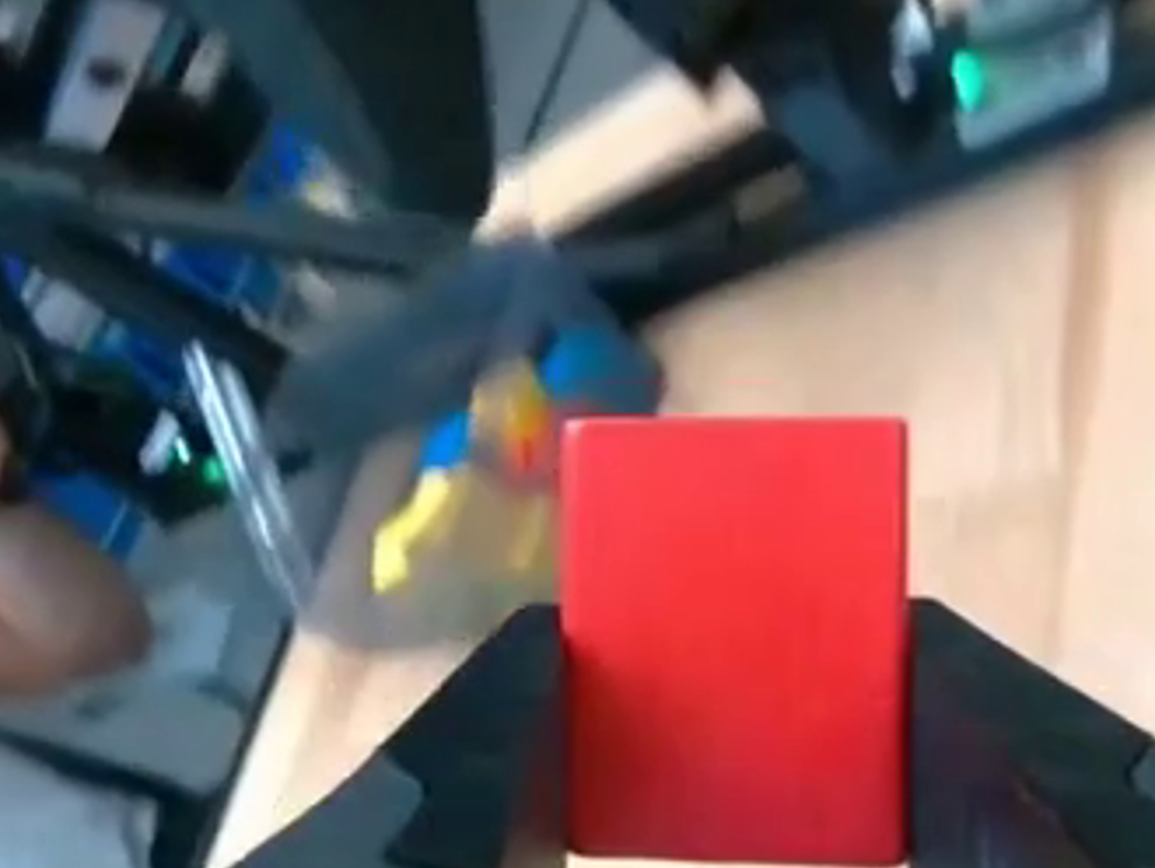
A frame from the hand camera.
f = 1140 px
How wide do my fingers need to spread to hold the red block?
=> The red block: about 3 cm.
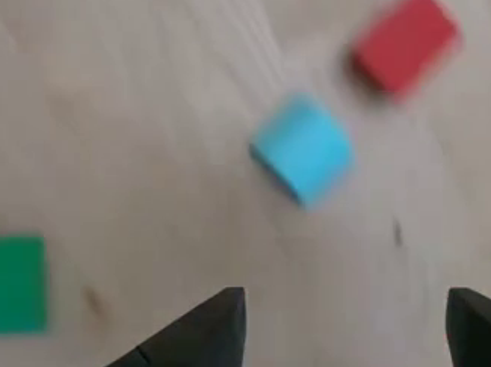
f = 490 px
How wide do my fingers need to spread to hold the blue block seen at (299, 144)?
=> The blue block seen at (299, 144): about 4 cm.
